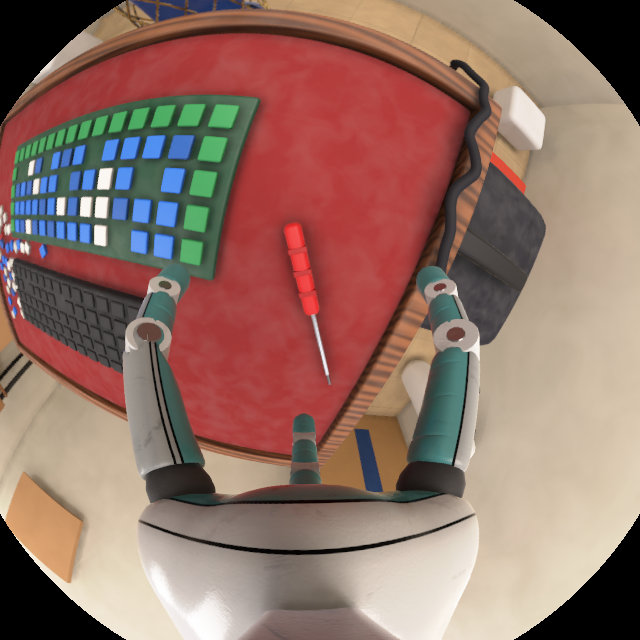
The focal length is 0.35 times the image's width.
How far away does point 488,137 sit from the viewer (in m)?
0.186

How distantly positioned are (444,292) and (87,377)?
0.817 metres

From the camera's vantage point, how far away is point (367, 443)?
1.398 meters

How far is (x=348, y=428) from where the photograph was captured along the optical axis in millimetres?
467

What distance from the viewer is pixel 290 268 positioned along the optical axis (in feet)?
0.987

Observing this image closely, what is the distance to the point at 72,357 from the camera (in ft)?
1.163

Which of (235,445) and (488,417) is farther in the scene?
(488,417)

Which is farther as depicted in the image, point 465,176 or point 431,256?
point 431,256

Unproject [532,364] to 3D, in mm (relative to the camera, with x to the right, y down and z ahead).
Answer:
(1008, 211, 717)

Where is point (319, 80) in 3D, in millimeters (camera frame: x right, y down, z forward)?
(-1, -304, 170)

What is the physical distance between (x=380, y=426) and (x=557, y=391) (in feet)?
4.188

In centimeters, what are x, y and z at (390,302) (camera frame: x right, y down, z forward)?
(10.9, -2.7, 33.6)

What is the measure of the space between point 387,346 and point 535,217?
1.740ft

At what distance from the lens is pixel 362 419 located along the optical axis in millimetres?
1591

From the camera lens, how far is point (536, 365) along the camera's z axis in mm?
693

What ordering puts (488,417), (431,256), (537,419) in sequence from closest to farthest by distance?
(431,256)
(537,419)
(488,417)

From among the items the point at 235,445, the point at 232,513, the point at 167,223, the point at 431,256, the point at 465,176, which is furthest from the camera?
the point at 235,445

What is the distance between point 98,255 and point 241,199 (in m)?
0.296

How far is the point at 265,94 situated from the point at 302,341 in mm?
371

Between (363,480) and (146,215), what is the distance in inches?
60.66

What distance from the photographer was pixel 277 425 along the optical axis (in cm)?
47.6

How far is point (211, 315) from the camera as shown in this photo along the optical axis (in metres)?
0.328

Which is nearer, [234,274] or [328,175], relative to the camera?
[328,175]
